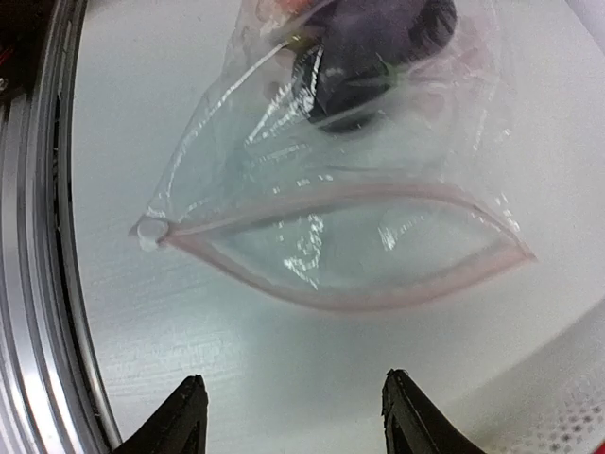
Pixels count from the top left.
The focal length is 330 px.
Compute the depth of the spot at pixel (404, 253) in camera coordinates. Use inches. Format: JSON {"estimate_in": 8.3}
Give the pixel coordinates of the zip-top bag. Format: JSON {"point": [274, 151]}
